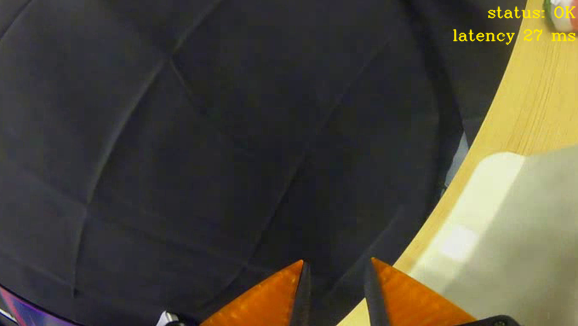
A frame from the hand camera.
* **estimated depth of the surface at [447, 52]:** 68 centimeters.
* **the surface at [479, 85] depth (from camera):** 70 centimeters.
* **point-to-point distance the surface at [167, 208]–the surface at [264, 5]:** 49 centimeters.
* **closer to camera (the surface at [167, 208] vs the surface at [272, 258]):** The surface at [167, 208].
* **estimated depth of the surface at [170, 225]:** 53 centimeters.
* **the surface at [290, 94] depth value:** 57 centimeters.
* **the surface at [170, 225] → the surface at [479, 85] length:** 96 centimeters.
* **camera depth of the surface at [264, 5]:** 47 centimeters.
